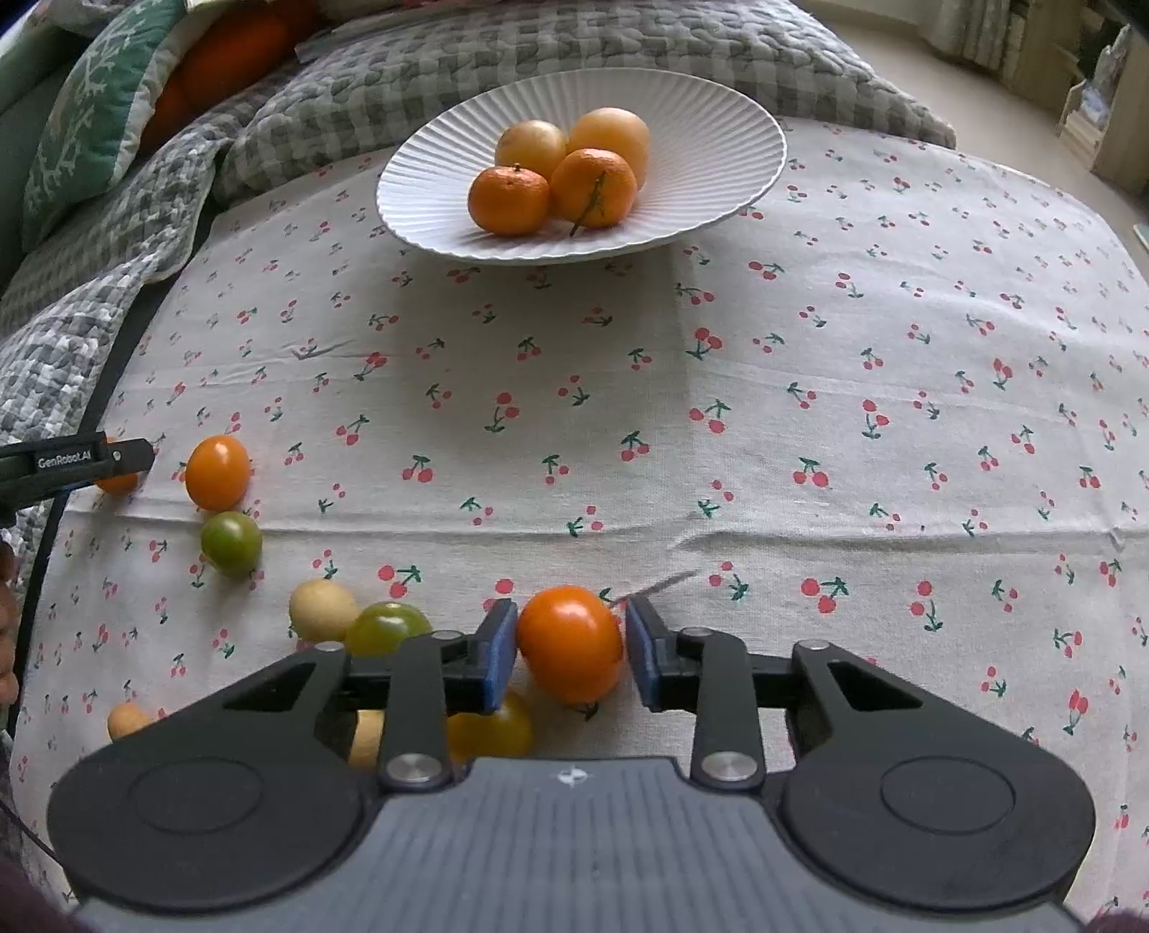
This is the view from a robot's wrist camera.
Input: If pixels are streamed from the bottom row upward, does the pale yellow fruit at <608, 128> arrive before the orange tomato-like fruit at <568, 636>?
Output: no
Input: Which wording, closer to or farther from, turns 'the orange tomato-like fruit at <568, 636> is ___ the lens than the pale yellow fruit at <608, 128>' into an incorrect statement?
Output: farther from
